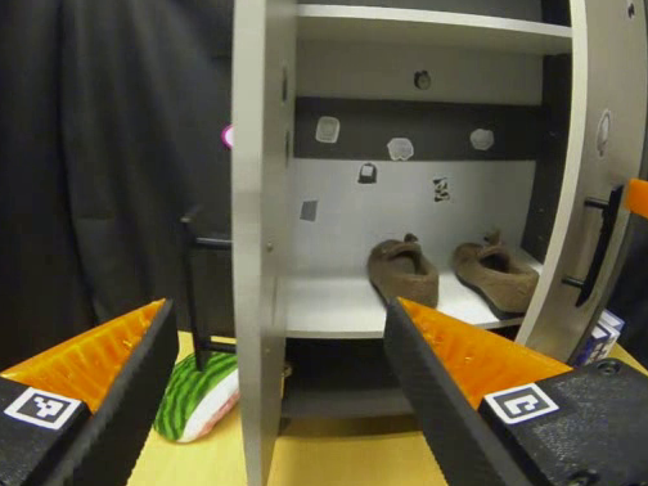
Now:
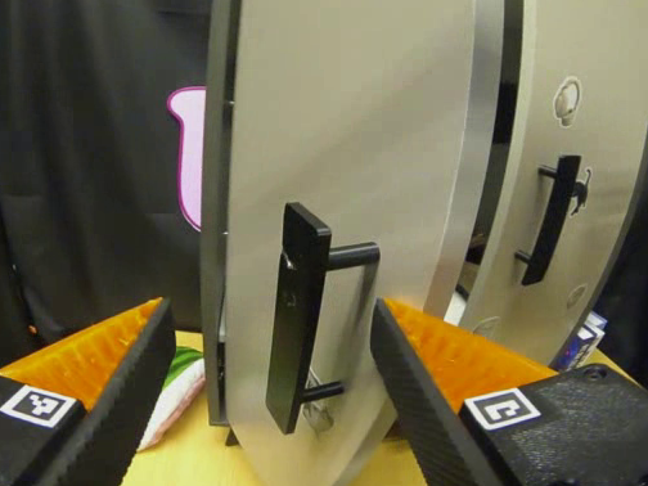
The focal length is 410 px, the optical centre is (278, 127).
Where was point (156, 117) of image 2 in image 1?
[213, 149]
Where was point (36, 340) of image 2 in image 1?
hidden
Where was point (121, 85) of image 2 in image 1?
[181, 121]
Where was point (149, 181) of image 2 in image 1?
[209, 205]
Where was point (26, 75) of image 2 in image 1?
[96, 113]
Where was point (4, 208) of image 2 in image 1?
[77, 230]
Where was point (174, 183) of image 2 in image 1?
[228, 206]
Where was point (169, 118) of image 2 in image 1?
[223, 150]
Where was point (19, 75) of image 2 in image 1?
[90, 113]
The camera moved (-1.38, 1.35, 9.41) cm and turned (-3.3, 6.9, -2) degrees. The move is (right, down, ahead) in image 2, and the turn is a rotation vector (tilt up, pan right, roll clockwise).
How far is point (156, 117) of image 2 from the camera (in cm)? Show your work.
Match in image 1: (213, 149)
Lens distortion: small
Without the rotation = (213, 149) rotated by (3.3, -6.9, 2) degrees = (161, 122)
Shift in x = 161 - 156 = 5 px, too small to triangulate
Depth ≈ 67.4 cm
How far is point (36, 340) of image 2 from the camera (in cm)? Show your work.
Match in image 1: hidden, so can't triangulate
Depth ≈ 65.2 cm
